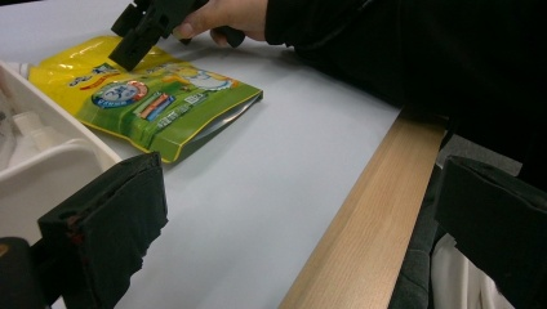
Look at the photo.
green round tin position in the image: no green round tin in this image
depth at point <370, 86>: 350 mm
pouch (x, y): <160, 103>
